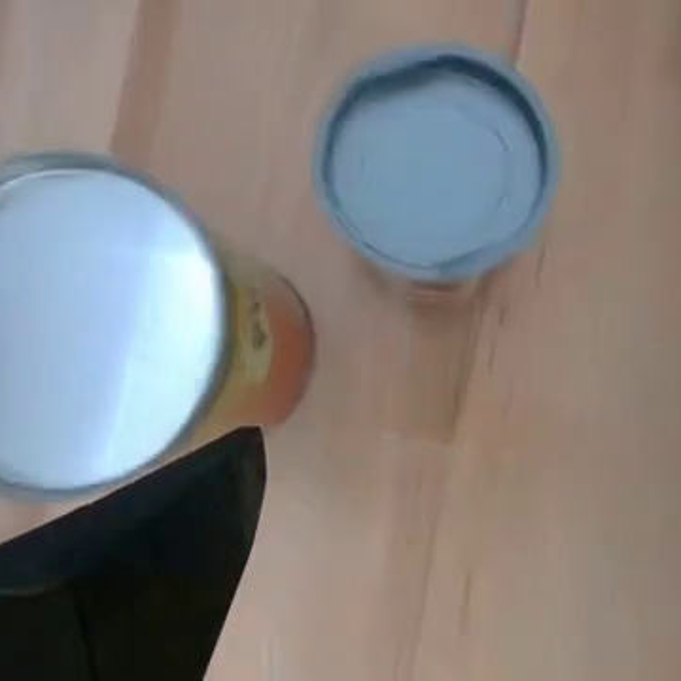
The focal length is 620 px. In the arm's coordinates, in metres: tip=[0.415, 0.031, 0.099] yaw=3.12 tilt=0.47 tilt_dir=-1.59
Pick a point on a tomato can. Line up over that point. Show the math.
Tomato can: at (89, 341)
Going straight down, the gripper lands at: (463, 430)
Gap right in the picture ≈ -0.077 m
Gap up in the picture ≈ 0.019 m
Picture right, in the arm's axes = (cos(yaw), sin(yaw)) = (cos(3.12), sin(3.12)) = (-1.000, 0.022)
Picture up, in the arm's axes = (-sin(yaw), cos(yaw)) = (-0.022, -1.000)
Move = gap right × picture right + gap up × picture up = -0.077 × (-1.000, 0.022) + 0.019 × (-0.022, -1.000) = (0.077, -0.021) m
New position = tip + move = (0.415, 0.031) + (0.077, -0.021) = (0.492, 0.010) m
Length of the move = √(0.077² + (-0.021)²) = 0.080 m
Lined up before the move (within 0.02 m)? 0.080 ≥ 0.02, so no
